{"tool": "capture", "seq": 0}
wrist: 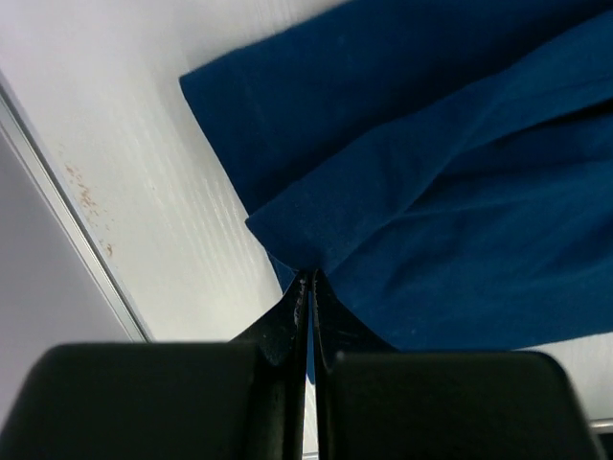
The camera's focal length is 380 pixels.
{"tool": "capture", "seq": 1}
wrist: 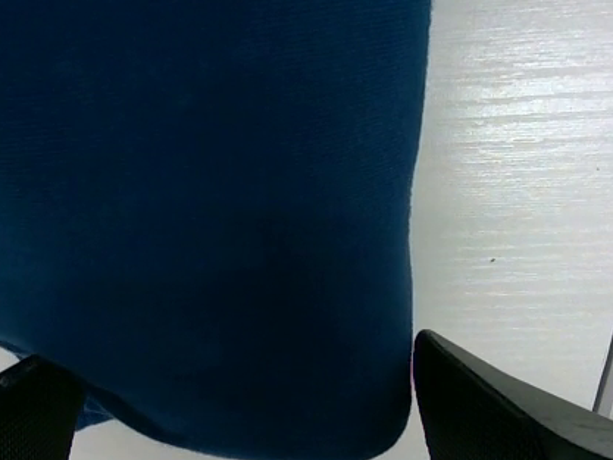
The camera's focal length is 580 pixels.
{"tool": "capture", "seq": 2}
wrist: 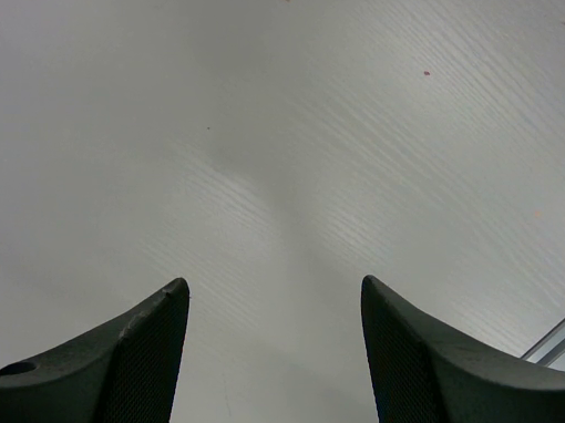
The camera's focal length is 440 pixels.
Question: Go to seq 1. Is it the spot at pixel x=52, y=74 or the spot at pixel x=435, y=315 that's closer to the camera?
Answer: the spot at pixel x=52, y=74

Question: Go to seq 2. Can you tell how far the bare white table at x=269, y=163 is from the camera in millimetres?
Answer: 279 millimeters

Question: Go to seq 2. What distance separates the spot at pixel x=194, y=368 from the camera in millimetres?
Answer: 328 millimeters

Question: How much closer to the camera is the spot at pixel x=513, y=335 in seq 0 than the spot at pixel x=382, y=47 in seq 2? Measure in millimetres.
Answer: 55 millimeters

